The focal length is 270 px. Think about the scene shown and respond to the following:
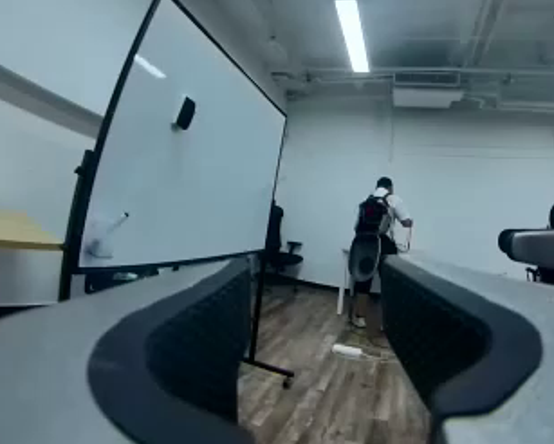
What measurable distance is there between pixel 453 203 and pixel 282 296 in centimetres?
270.3

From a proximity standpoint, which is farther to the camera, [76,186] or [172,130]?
[172,130]

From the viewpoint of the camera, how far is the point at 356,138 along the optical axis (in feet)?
13.228

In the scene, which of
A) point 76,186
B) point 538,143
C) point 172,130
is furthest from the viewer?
point 538,143

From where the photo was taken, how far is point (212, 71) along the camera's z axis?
3.343 ft

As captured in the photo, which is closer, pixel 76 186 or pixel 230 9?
pixel 76 186

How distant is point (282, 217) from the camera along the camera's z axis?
4.463 metres

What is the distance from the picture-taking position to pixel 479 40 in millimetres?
2156

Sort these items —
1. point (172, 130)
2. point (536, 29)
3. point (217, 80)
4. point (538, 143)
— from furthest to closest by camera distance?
point (538, 143), point (536, 29), point (217, 80), point (172, 130)

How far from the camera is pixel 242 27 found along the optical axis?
275.9 cm

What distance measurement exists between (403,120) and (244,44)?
266.7cm

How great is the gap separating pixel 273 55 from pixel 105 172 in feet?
11.020

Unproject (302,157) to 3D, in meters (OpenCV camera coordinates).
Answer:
(0.401, -1.024, 4.360)

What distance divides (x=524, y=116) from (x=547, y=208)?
1.483m

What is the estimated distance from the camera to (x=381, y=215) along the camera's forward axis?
264.9cm

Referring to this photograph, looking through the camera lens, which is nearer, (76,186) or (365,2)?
(76,186)

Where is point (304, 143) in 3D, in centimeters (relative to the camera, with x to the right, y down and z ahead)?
(43.3, -127.1, 435.7)

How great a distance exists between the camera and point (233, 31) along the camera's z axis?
2.738 m

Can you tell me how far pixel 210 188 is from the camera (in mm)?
1207

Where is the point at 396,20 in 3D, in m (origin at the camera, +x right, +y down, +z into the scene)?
(1.376, -2.279, 2.376)

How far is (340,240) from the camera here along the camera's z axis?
13.588 feet

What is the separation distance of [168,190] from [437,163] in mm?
3847

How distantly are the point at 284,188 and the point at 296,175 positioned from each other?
292mm
